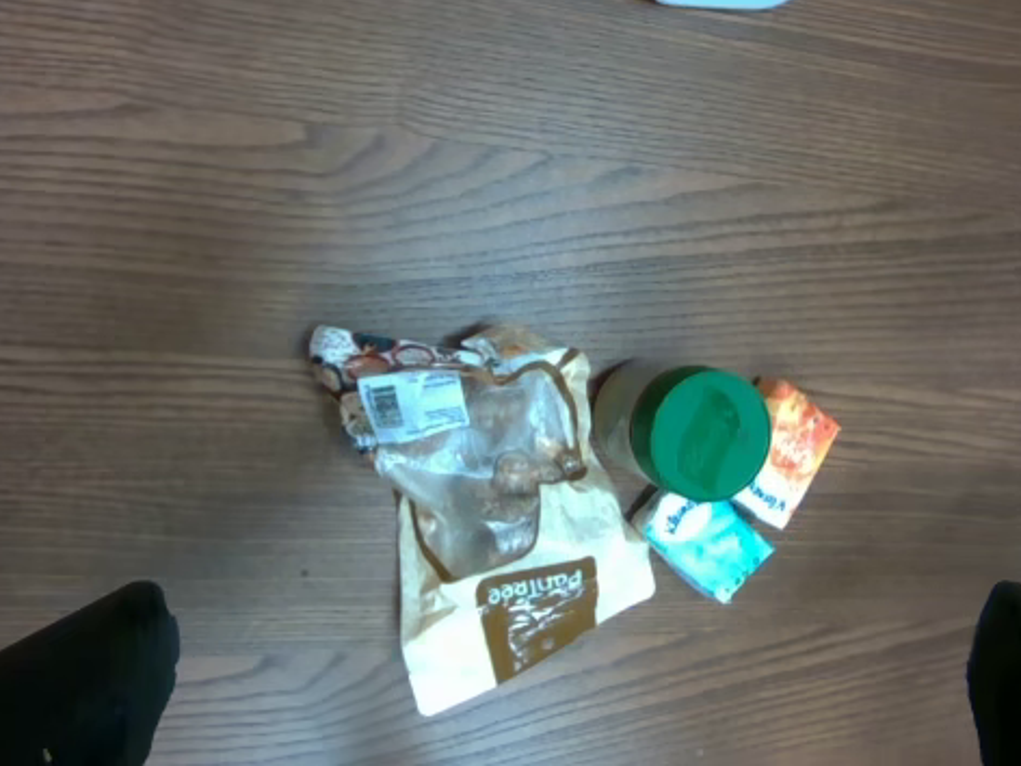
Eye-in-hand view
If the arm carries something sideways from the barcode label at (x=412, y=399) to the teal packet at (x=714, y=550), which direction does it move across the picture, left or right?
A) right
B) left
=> A
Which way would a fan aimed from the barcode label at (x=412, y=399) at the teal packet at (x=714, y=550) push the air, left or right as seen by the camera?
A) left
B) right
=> B
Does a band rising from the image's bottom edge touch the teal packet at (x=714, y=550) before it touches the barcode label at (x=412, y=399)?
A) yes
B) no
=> A
